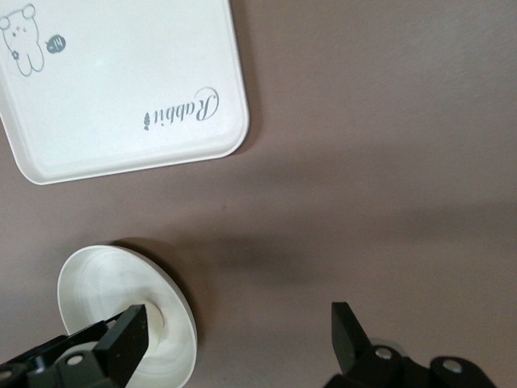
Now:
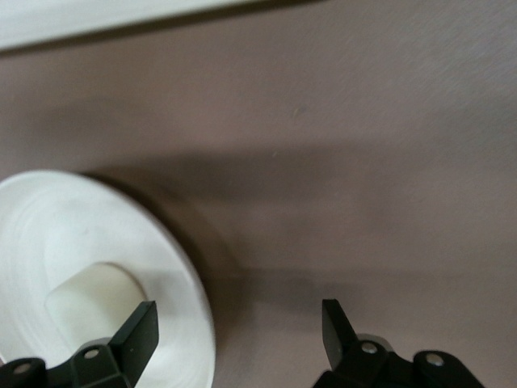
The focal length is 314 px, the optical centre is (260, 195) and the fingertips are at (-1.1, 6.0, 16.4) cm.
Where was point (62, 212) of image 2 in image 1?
[106, 265]
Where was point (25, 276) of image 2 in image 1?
[89, 302]
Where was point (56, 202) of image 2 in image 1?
[102, 259]
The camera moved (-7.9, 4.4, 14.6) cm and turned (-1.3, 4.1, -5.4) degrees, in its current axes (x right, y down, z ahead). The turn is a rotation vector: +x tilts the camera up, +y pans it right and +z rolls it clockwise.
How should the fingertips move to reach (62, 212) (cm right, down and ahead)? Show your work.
Same point in image 1: (106, 265)
Lens distortion: small
With the camera's turn undone = (106, 265) rotated by (1.3, -4.1, 5.4) degrees = (72, 244)
Parallax in y = 244 − 212 = 32 px
Pixels from centre = 244 − 195 = 49 px
Depth = (focal length × move down − pixels from centre × move ahead) ÷ parallax = (314 × 4.4 − 49 × 14.6) ÷ 32 = (1381.6 − 715.4) ÷ 32 = 666.2 ÷ 32 = 20.8 cm
Right of the camera ≈ -13.3 cm
Down from the camera ≈ 1.2 cm
From the fingertips = (right, down, depth) − fingertips = (-13.3, 1.2, 20.8) − (-1.1, 6.0, 16.4) = (-12.2, -4.8, 4.4) cm
Between the fingers? no
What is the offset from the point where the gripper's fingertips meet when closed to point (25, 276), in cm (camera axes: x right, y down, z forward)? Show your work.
Same point in image 1: (89, 302)
Lens distortion: small
With the camera's turn undone = (89, 302) rotated by (1.3, -4.1, 5.4) degrees = (50, 280)
Parallax in x = 50 − 25 = 25 px
Pixels from centre = 50 − 260 = -210 px
Depth = (focal length × move right − pixels from centre × move ahead) ÷ parallax = (314 × (-7.9) − (-210) × 14.6) ÷ 25 = (-2480.6 − (-3066)) ÷ 25 = 585.4 ÷ 25 = 23.4 cm
Right of the camera ≈ -17.7 cm
Down from the camera ≈ 6.1 cm
From the fingertips = (right, down, depth) − fingertips = (-17.7, 6.1, 23.4) − (-1.1, 6.0, 16.4) = (-16.6, 0.1, 7.0) cm
Between the fingers? no
